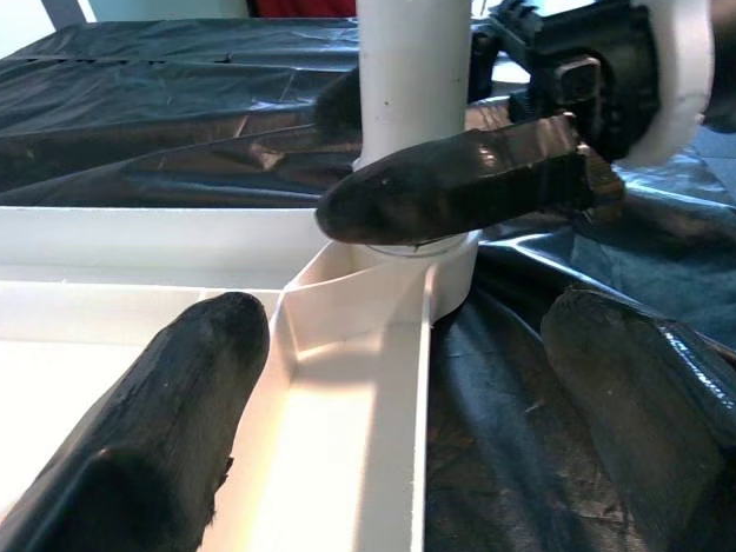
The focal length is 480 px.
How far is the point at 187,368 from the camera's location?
6.9 cm

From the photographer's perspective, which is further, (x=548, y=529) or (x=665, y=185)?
(x=665, y=185)

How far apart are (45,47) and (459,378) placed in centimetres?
62.9

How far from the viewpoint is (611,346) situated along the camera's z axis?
3.07 inches

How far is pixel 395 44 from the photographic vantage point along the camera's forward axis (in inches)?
5.75

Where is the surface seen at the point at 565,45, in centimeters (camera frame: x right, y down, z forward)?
(5.4, -6.3, 12.8)

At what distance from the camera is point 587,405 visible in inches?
3.37

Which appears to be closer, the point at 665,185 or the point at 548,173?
the point at 548,173

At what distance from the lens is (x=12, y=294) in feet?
0.61

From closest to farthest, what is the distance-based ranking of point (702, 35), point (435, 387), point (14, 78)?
point (702, 35)
point (435, 387)
point (14, 78)

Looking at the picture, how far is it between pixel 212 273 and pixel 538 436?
15.4 cm

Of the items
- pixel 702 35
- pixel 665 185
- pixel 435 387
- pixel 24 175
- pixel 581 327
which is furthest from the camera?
pixel 24 175

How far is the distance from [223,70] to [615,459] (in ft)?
1.44

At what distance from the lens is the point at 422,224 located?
0.14 metres

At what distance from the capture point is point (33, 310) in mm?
189

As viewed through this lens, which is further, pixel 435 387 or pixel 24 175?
pixel 24 175

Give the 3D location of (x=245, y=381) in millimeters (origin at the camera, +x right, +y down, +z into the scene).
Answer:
(-22, 19, 85)

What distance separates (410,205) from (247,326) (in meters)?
0.06

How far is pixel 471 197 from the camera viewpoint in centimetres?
12.8

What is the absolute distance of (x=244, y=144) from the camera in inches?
11.66

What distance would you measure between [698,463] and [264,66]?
43.2 centimetres

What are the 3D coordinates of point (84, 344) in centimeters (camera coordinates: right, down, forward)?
(-11.8, 2.8, 19.6)

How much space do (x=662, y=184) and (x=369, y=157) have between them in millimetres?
171
